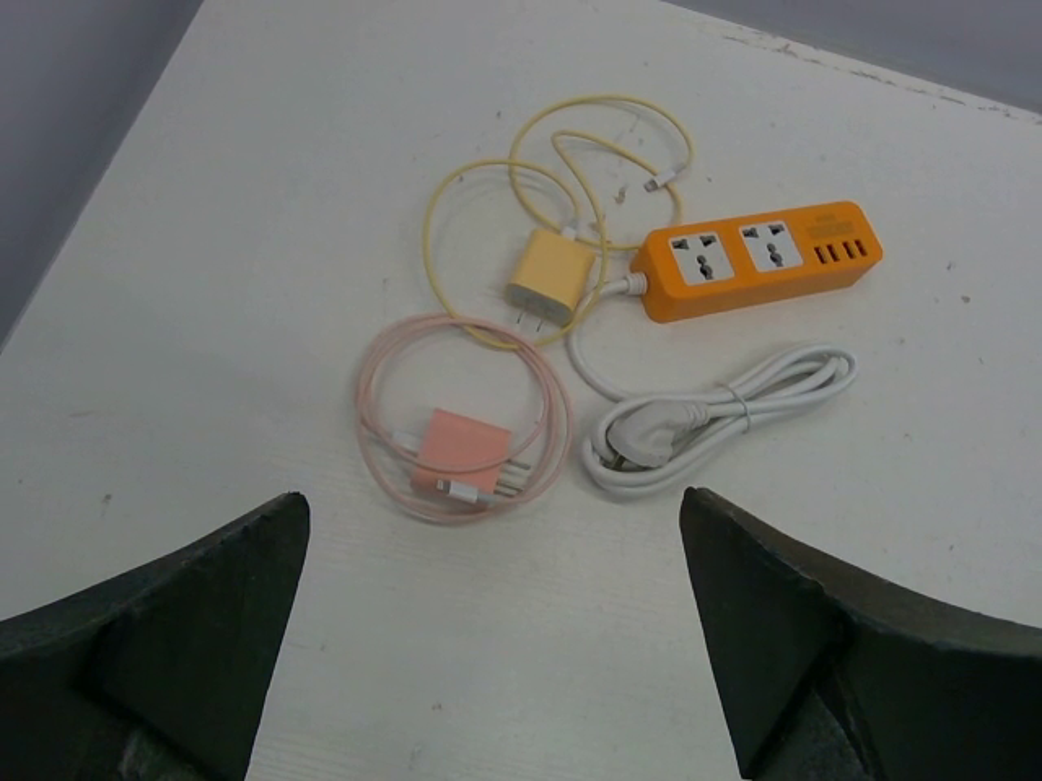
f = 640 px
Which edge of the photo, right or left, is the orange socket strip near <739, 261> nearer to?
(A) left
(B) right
(B)
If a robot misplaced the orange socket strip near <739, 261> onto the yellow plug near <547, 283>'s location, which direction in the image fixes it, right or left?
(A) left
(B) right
(B)
